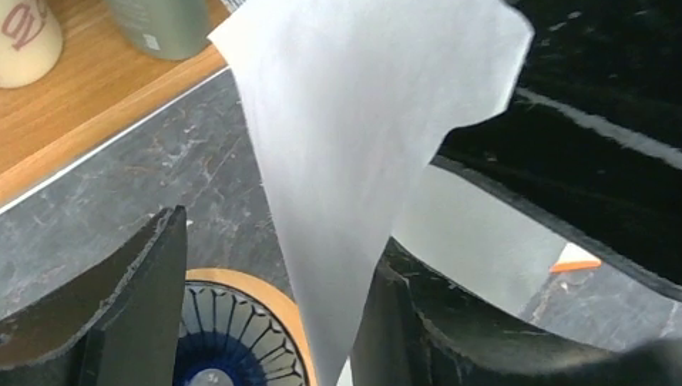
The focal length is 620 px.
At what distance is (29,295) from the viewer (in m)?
0.434

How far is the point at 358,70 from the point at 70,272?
0.383m

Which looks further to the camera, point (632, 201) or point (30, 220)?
point (30, 220)

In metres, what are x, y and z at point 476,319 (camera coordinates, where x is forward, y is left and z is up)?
(0.085, -0.017, -0.017)

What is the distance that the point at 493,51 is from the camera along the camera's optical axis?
11.4 centimetres

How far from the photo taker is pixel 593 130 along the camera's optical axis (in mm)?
114

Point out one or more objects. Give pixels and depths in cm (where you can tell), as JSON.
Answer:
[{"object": "orange-tan ring", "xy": [308, 365]}, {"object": "dripper", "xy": [222, 379], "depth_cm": 30.4}]

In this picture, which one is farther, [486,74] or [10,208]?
[10,208]

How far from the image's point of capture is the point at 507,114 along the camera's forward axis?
0.404 ft

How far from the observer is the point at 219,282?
304 mm

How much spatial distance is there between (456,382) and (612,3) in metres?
0.067

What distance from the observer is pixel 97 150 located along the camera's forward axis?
18.36 inches

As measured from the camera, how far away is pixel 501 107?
116 millimetres

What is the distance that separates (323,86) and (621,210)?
6.2 cm

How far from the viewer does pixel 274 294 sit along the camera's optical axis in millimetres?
307

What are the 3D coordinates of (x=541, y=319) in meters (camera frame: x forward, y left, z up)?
(0.460, -0.139, -0.088)

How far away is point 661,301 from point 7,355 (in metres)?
0.486

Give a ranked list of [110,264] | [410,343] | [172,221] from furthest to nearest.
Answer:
1. [172,221]
2. [110,264]
3. [410,343]
